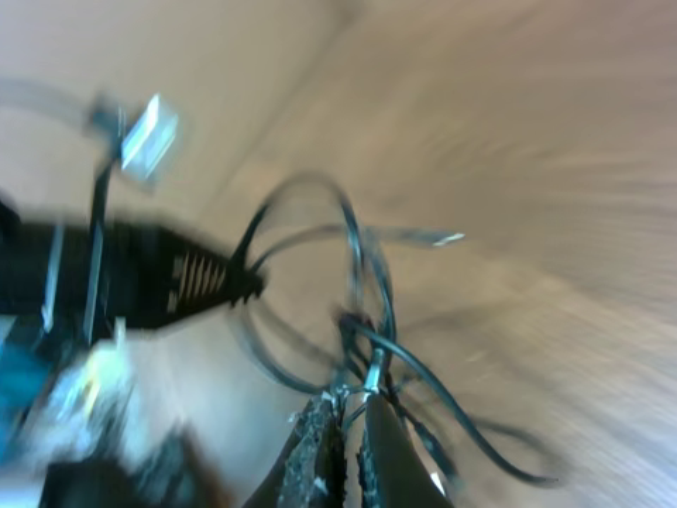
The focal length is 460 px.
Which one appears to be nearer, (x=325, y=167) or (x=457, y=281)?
(x=457, y=281)

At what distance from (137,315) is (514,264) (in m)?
0.299

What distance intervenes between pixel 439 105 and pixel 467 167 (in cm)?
14.0

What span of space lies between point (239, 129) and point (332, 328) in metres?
0.578

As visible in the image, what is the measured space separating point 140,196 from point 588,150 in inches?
30.28

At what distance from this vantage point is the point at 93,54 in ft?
2.552

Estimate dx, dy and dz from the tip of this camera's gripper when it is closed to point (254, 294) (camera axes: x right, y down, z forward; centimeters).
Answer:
(-6.1, -0.7, 22.1)

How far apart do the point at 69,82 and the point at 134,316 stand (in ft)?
2.258

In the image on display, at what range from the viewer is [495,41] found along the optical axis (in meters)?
0.586

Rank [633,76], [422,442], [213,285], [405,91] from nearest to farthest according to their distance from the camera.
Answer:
[213,285], [422,442], [633,76], [405,91]

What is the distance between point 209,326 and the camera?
70.0 centimetres

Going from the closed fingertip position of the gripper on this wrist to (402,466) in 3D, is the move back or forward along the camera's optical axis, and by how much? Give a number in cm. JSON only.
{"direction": "back", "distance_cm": 3.1}

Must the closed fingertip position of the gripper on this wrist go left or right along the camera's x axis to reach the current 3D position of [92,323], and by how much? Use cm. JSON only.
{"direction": "left", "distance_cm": 13.4}

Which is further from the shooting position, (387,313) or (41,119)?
(41,119)

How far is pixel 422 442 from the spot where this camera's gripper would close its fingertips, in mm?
304

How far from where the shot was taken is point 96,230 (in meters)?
0.254

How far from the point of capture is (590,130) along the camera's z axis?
413mm

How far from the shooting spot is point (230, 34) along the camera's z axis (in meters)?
0.876

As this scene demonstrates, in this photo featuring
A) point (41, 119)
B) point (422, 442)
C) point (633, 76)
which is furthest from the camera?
point (41, 119)

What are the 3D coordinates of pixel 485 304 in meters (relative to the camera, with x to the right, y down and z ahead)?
(0.129, 0.044, 0.393)

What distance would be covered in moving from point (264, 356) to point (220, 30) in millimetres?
636

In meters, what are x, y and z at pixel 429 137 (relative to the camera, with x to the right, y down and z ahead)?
(0.116, -0.147, 0.574)

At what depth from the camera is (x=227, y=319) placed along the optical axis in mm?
672

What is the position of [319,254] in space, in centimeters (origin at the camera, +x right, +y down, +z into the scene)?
(-2.4, 0.1, 60.1)

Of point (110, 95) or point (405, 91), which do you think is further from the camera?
point (110, 95)

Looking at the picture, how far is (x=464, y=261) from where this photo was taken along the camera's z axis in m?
0.434

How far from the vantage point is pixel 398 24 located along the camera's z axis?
0.816 meters
